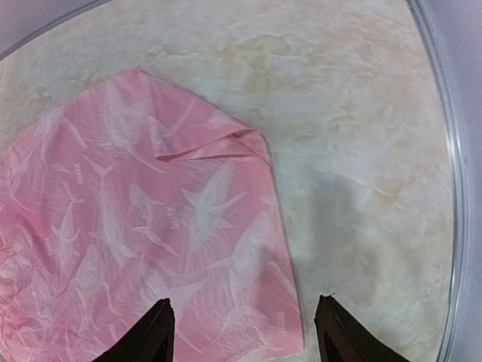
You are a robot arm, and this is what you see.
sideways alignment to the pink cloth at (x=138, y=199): 110 millimeters to the left
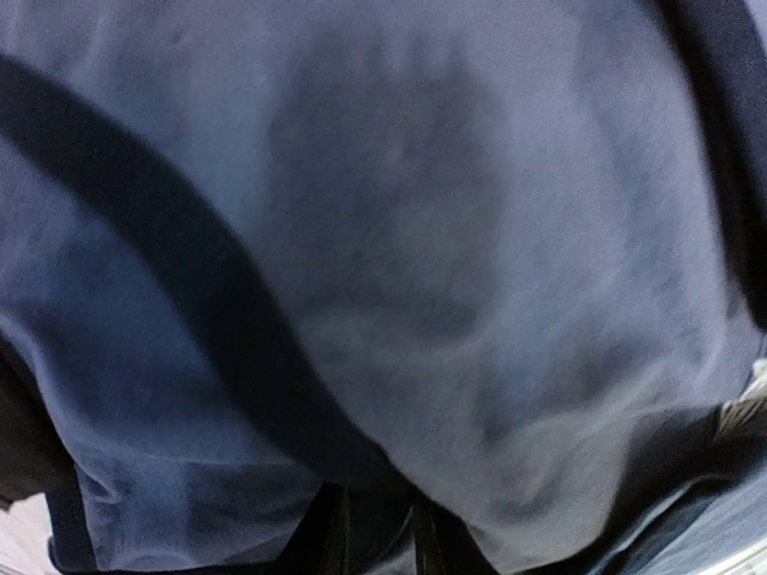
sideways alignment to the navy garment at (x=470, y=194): 15 millimeters to the right
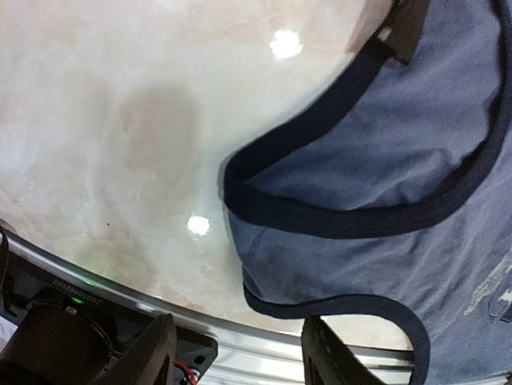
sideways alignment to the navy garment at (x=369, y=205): 70 millimeters to the right
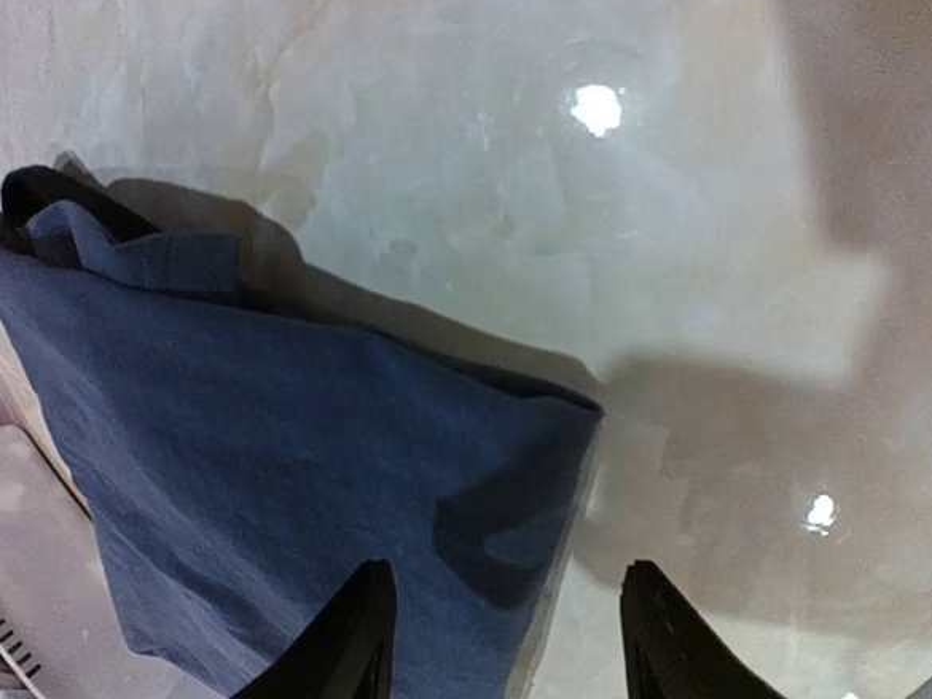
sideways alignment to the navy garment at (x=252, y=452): 57 millimeters to the left
